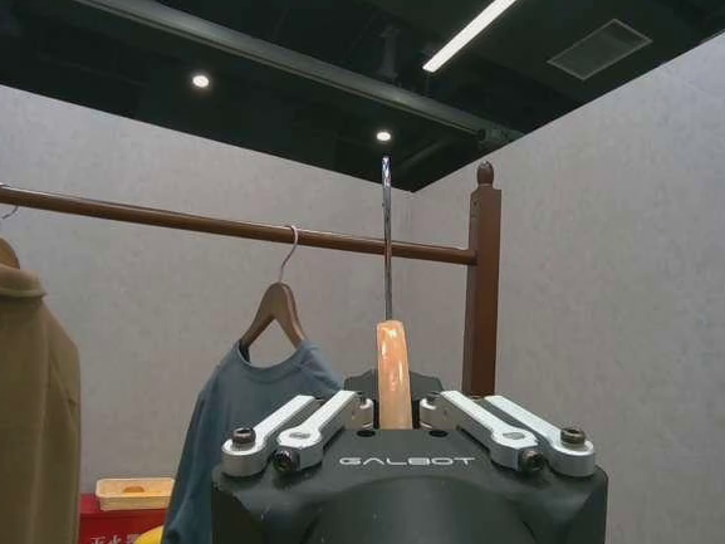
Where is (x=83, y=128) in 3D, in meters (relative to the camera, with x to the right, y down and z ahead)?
(-1.178, -0.606, 2.080)

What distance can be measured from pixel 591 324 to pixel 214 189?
5.518 ft

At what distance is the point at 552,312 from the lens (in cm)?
170.9

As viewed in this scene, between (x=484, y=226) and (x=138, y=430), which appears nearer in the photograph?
(x=484, y=226)

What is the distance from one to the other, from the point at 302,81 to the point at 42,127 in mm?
3701

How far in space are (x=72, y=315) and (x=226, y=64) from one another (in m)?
4.010

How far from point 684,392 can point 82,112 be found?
91.43 inches

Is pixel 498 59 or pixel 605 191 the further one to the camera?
pixel 498 59

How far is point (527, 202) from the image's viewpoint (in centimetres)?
191.6

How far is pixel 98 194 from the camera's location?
1978 mm

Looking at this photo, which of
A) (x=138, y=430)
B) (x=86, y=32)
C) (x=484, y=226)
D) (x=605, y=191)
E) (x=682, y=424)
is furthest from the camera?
(x=86, y=32)

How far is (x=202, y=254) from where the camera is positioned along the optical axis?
2.232 metres

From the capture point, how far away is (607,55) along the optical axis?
3876 mm

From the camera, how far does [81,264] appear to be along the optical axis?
2023 millimetres

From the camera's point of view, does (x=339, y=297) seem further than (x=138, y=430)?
Yes

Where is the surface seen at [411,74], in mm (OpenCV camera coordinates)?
(514, -2063, 5144)

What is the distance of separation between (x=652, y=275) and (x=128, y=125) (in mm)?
2045

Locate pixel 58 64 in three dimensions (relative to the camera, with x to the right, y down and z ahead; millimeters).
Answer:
(-3223, -2201, 5219)

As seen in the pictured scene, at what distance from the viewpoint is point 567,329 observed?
163.2 centimetres

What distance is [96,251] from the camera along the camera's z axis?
205.4 cm

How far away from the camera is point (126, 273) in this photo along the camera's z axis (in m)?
2.090

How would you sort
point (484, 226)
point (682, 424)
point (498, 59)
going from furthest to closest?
point (498, 59) > point (682, 424) > point (484, 226)

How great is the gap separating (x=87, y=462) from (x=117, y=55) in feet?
15.703
